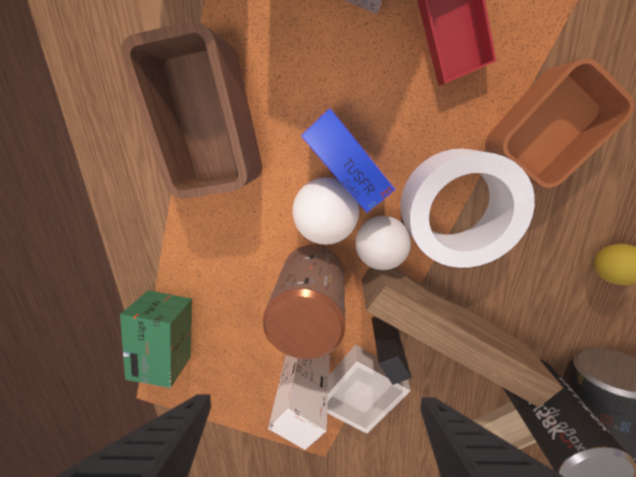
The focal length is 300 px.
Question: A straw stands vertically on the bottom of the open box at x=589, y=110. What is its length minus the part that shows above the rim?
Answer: 3.2 cm

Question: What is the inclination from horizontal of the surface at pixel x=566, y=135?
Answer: 0°

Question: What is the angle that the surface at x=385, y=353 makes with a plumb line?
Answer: 0°

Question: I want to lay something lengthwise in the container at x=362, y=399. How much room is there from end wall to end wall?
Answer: 8.3 cm

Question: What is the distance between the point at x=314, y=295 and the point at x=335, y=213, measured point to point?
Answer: 7.6 cm

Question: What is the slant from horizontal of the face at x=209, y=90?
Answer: 0°

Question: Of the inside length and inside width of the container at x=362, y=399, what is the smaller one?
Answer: 6.9 cm

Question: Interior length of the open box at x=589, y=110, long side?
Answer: 8.5 cm

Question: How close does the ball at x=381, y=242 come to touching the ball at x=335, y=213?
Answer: 0.8 cm

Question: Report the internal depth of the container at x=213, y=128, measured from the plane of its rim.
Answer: 4.9 cm

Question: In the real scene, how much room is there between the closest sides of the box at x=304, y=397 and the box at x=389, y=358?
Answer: 7.7 cm

